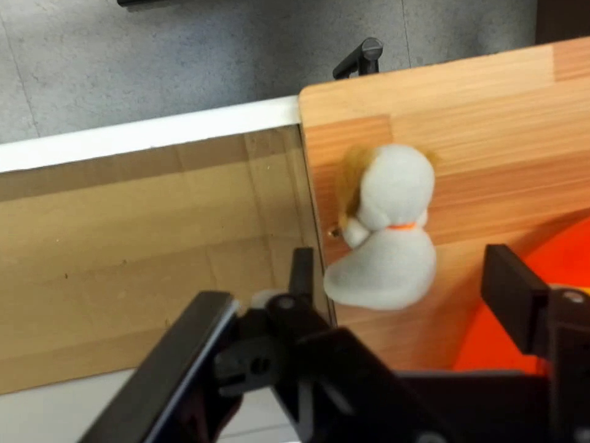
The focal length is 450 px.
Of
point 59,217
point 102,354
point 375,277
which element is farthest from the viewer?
point 102,354

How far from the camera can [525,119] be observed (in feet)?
0.59

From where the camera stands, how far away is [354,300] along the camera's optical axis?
0.17 m

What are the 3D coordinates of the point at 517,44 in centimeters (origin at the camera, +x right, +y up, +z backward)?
(34.0, 27.0, -66.5)

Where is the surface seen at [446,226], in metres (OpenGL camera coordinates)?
(0.067, -0.002, -0.194)

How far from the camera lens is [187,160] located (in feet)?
0.85

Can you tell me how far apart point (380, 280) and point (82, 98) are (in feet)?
2.19

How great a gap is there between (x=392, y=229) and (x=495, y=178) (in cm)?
5.6

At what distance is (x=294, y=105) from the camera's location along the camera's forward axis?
0.19 meters

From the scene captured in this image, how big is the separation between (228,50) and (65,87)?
9.74 inches

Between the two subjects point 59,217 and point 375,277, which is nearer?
point 375,277

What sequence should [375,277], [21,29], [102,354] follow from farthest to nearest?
1. [21,29]
2. [102,354]
3. [375,277]

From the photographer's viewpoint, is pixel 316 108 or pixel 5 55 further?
pixel 5 55

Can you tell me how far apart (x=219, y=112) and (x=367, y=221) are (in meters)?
0.08

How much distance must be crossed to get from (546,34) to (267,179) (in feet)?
1.88

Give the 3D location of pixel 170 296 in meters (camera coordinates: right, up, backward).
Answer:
(-0.078, -0.047, -0.293)

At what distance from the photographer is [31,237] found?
0.28 metres

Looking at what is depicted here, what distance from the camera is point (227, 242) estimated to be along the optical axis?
0.28 metres

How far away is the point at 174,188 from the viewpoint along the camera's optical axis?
267 millimetres

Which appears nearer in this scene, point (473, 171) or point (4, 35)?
point (473, 171)

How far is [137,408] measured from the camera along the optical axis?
3.22 inches

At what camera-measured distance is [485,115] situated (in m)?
0.18

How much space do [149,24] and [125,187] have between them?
1.639 ft
